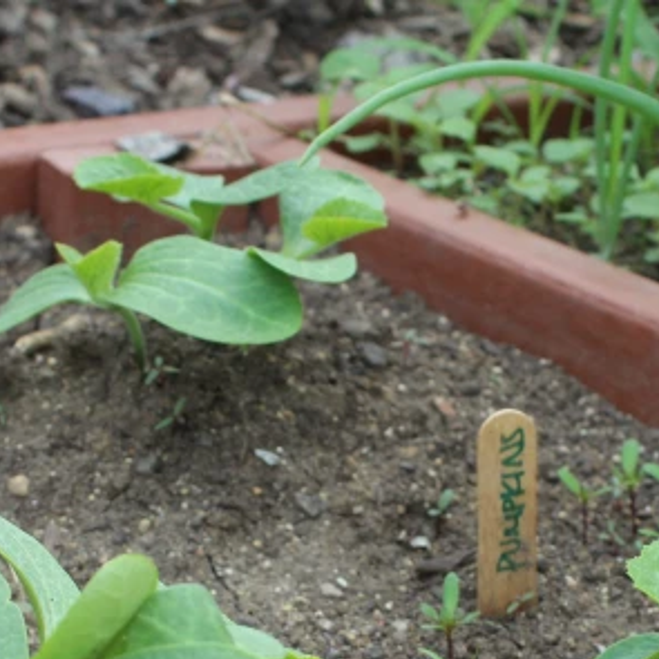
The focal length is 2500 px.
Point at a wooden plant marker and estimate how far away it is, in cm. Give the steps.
Position in the image: (505, 512)
Edges: (501, 615), (508, 409)
Apparent size = √((508 - 501)² + (615 - 409)²) = 206 px
Actual size ≈ 6.3 cm
Distance = focal length · actual size / apparent size = 2500 · 6.3 / 206 = 76.5 cm
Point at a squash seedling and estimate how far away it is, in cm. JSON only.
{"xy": [195, 262], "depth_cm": 82.6}
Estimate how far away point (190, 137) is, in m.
1.00
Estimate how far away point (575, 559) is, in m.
0.82
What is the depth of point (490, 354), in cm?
91.8
